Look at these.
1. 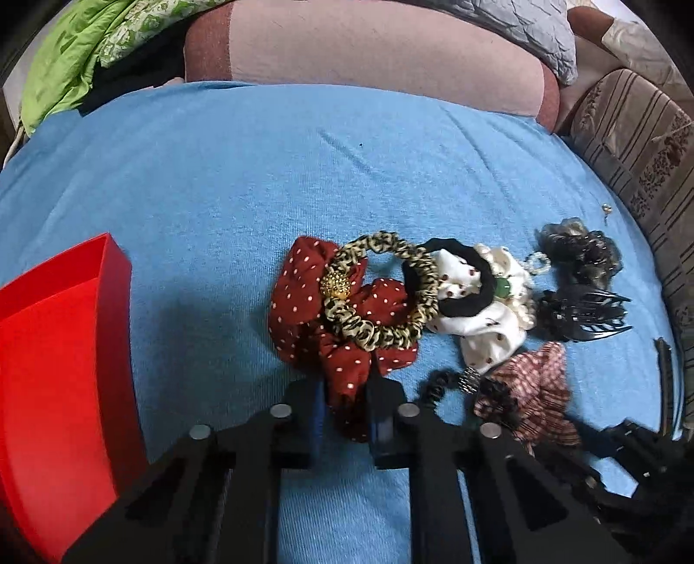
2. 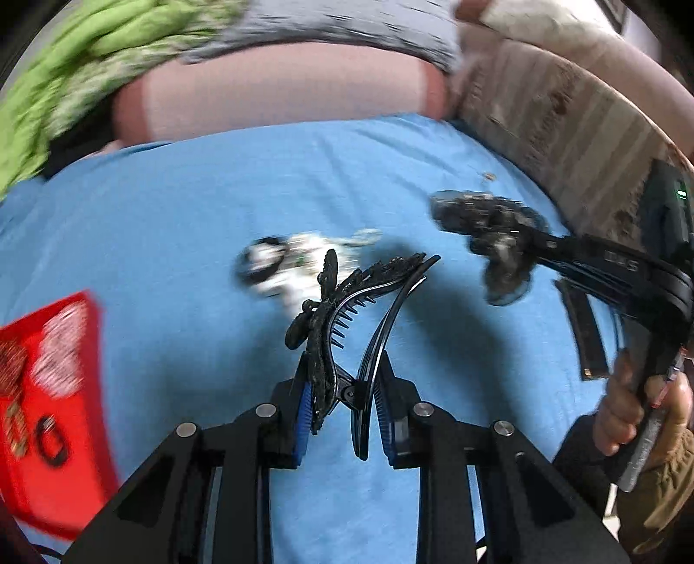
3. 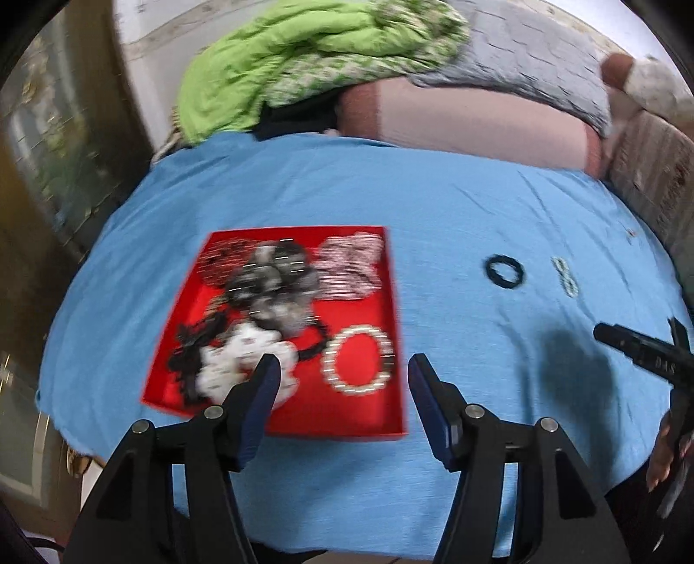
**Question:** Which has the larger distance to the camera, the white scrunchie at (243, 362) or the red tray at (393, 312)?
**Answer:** The red tray.

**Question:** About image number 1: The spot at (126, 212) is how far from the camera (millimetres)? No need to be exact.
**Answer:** Approximately 155 millimetres.

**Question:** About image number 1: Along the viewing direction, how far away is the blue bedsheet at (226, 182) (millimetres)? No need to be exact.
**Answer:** Approximately 181 millimetres.

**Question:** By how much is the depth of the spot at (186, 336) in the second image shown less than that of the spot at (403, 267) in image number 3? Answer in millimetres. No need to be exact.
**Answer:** 114 millimetres.

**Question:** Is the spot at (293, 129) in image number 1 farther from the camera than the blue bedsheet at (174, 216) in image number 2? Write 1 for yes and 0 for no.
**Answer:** 0

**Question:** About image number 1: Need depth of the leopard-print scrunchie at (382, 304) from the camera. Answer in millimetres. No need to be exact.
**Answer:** Approximately 111 millimetres.

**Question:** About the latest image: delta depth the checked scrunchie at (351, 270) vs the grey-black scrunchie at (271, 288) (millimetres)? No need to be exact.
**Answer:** Approximately 43 millimetres.

